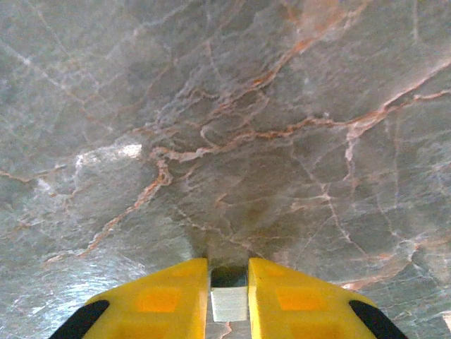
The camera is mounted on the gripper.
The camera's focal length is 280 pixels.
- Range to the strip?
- 3.8 inches.
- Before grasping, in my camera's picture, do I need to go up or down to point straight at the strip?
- Down.
